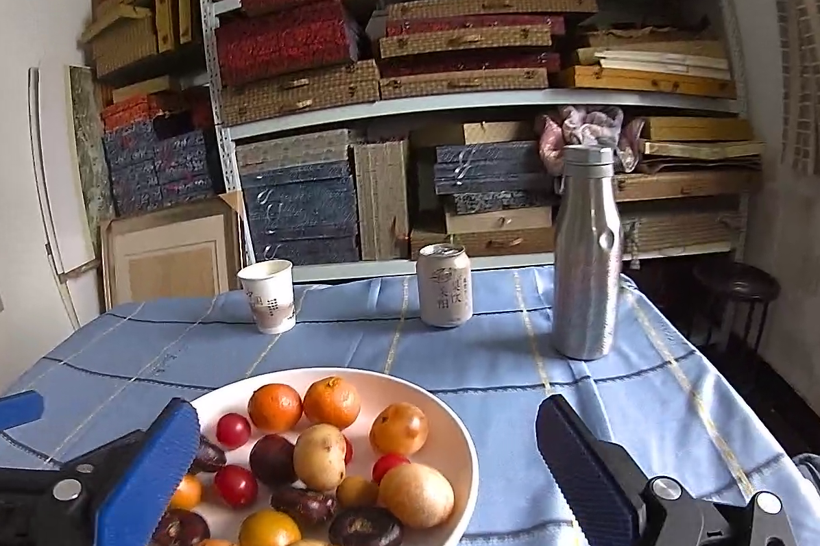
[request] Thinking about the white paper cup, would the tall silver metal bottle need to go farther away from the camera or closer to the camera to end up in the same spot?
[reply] Farther
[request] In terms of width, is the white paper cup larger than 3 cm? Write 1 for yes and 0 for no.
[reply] 1
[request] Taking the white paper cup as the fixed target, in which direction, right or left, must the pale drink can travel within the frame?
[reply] Left
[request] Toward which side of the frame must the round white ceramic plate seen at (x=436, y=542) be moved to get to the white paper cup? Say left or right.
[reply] Left
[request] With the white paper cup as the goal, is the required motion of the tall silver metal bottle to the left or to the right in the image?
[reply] Left
